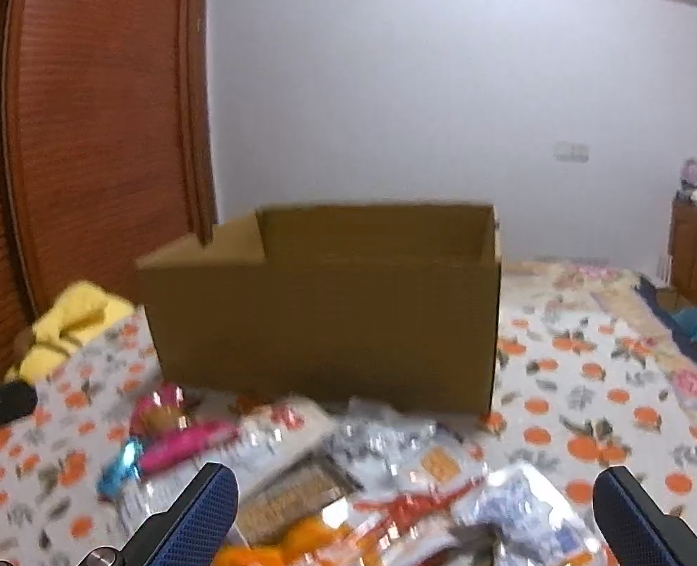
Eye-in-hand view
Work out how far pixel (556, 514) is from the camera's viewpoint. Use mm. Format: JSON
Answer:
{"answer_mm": 197}
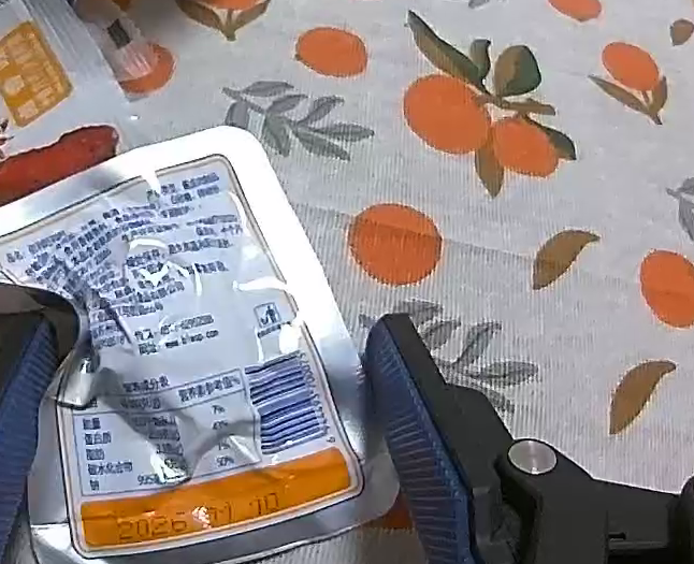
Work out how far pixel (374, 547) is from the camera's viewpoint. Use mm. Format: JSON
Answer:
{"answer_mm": 115}
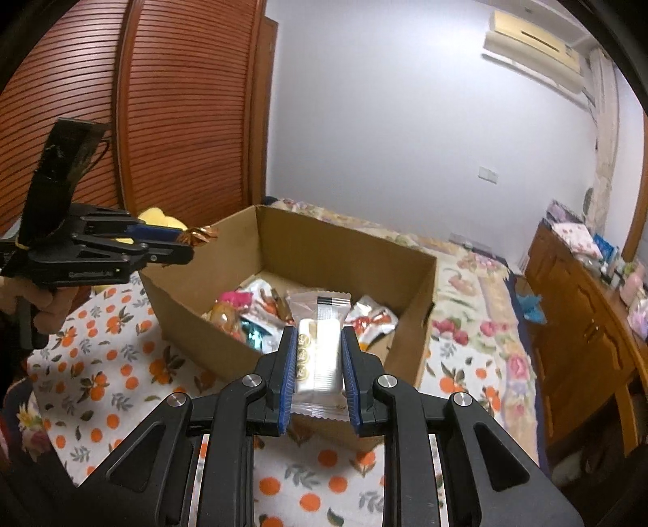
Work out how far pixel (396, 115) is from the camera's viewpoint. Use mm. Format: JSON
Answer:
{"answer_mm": 1601}
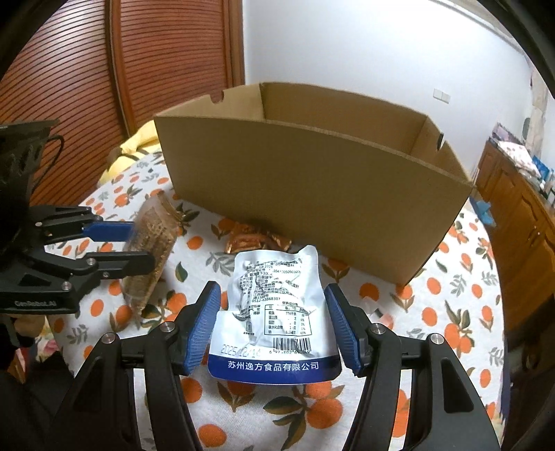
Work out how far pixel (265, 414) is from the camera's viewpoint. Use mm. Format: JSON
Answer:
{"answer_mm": 108}
